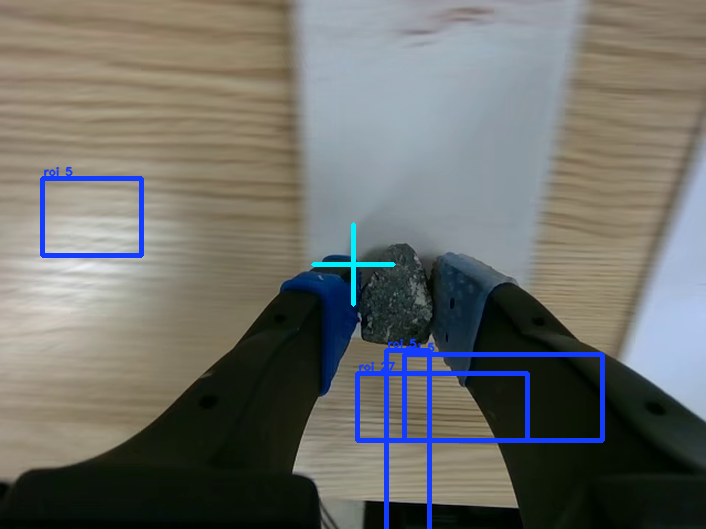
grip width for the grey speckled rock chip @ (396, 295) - 2.1 centimetres.
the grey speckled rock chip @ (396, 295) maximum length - 3.2 centimetres.
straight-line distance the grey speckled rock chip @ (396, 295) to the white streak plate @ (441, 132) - 4.8 centimetres.
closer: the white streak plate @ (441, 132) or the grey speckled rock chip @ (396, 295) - The white streak plate.
